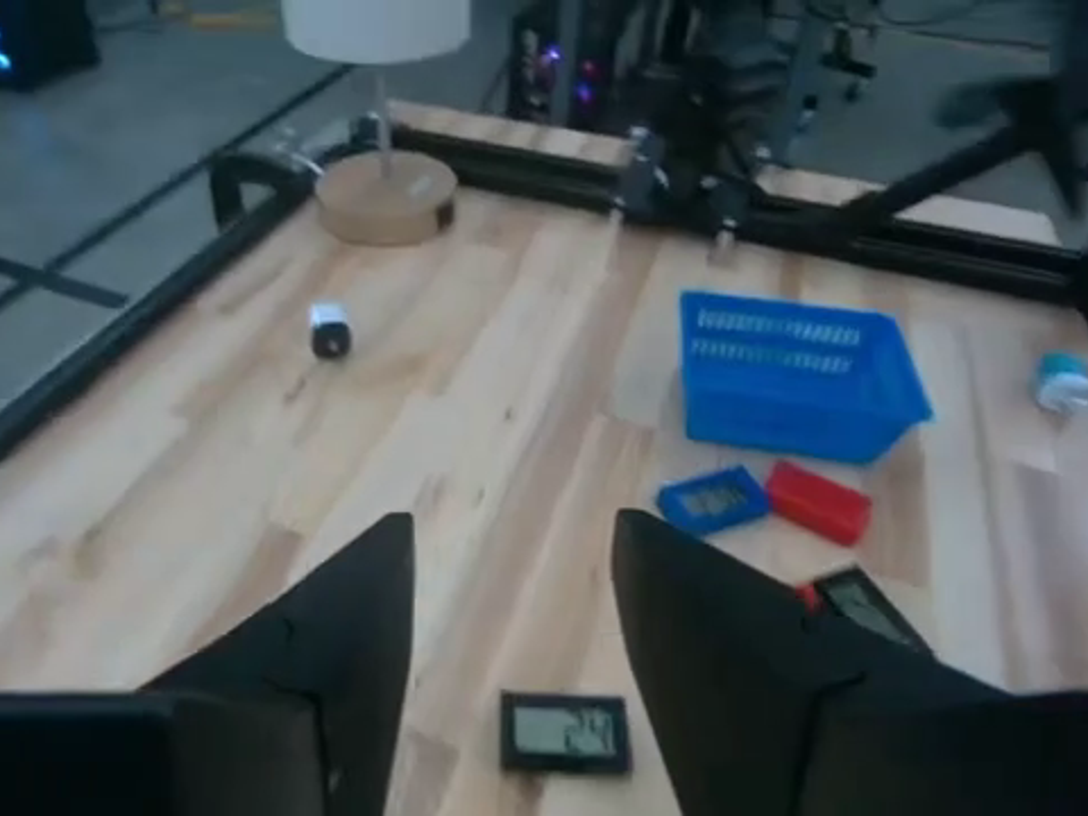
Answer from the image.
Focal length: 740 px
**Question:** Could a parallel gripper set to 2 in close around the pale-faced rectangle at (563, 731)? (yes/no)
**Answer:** Yes

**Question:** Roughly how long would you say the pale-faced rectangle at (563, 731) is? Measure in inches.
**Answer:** 2.4 in

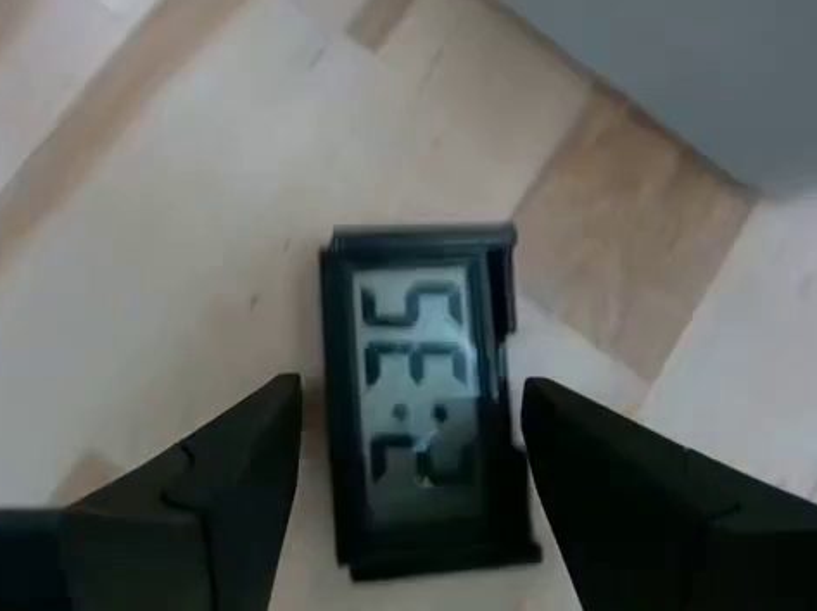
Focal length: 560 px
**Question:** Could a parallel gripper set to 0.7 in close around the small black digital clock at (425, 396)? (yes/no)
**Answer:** No

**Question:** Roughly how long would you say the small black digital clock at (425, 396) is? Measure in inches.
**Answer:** 2.5 in

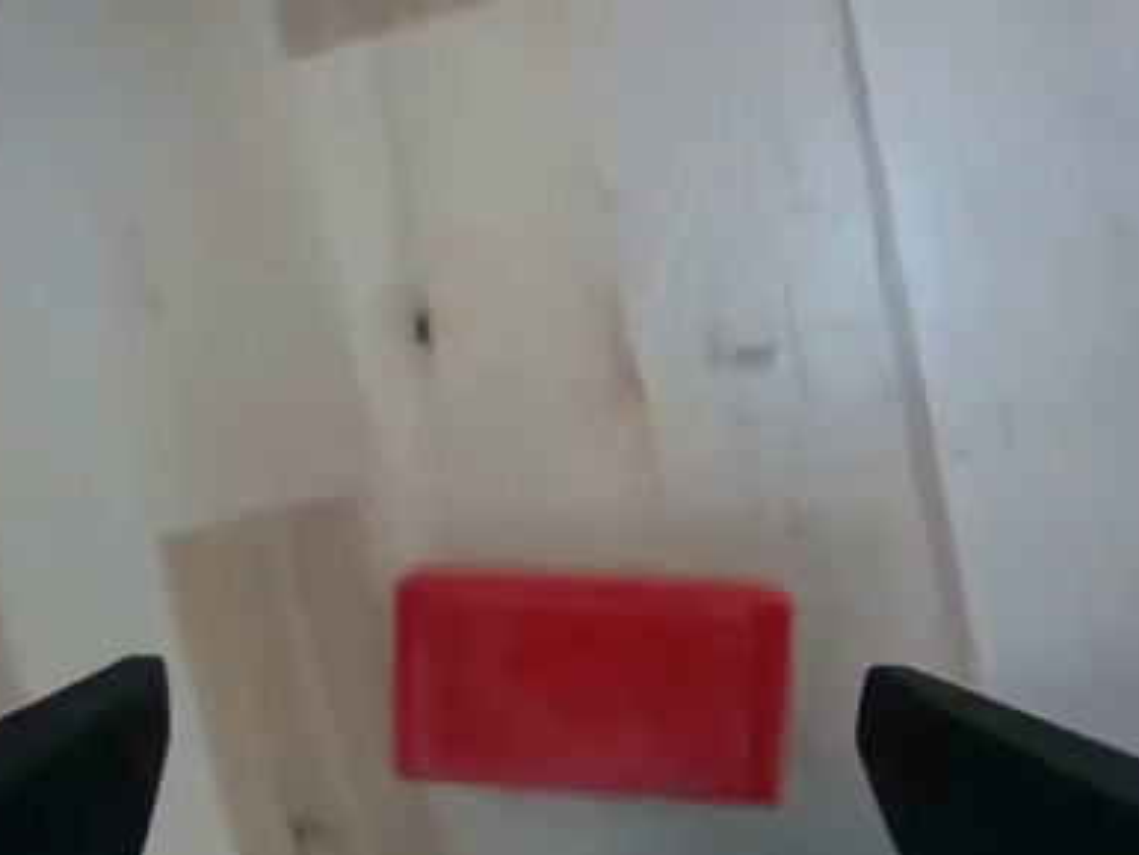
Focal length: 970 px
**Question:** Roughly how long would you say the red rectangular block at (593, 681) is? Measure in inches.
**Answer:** 2.5 in

